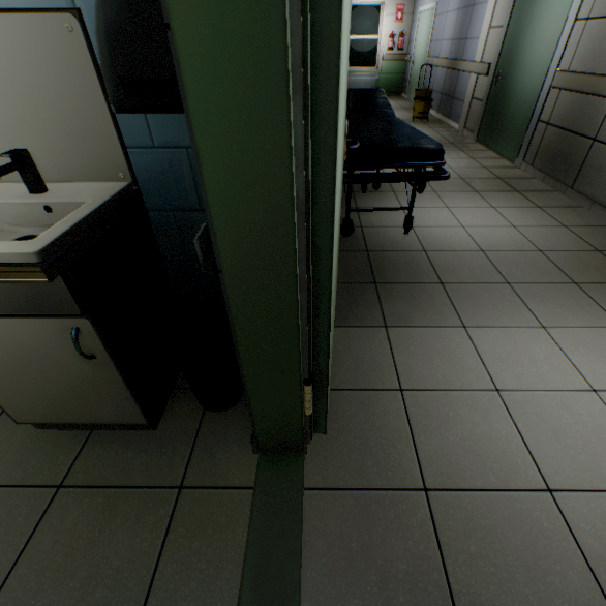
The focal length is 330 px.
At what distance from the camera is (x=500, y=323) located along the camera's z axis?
82.8 inches

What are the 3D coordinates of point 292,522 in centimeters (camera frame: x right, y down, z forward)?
(-4, 82, 121)

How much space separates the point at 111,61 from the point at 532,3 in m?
6.31

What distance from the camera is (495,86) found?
544cm

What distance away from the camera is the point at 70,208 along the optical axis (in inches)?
48.5

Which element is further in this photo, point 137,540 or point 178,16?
point 137,540

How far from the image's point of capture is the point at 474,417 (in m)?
1.56

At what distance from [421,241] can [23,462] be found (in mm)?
3059

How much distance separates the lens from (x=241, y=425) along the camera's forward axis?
1570 millimetres

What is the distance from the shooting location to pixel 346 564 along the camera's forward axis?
1122mm

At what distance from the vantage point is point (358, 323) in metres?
2.14

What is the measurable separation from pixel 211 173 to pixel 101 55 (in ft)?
1.10

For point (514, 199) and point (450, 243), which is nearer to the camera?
point (450, 243)

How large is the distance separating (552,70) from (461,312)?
13.3 ft

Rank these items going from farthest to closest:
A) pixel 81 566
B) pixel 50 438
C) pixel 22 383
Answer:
pixel 50 438, pixel 22 383, pixel 81 566

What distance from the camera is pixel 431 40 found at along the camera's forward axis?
8.59 m

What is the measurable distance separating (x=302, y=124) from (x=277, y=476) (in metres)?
1.27

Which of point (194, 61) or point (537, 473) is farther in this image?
point (537, 473)

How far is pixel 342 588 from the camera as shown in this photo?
1.07 m

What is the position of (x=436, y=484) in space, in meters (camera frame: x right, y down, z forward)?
(0.55, 0.75, 1.32)

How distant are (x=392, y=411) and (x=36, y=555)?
1.50 meters

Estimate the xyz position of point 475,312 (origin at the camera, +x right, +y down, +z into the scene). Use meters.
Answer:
(1.16, 0.07, 2.19)

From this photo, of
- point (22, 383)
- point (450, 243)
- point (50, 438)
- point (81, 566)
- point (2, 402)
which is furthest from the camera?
point (450, 243)
